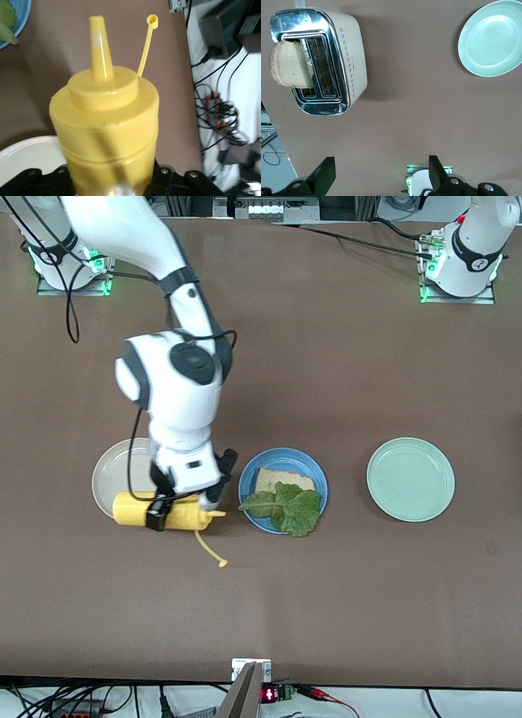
Depth to the bottle at <106, 122>, please. (in inches) Return JSON. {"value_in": 2.5}
Could you estimate how far the spot at pixel <157, 87> is from the camera, in inches? Return JSON. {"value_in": 15.6}
Camera-to-spot at pixel <225, 54> range, in inches? Return JSON. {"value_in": 16.0}
Depth estimate for the spot at pixel <133, 163>, please. (in inches) Return JSON. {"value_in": 3.0}
Work out how far the spot at pixel <34, 130> is from the bottle at <106, 122>. (in inches) Return JSON. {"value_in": 11.0}
How far back from the spot at pixel <34, 130> is the spot at pixel <217, 168> along the optical axis, in inches? Return JSON. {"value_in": 13.8}
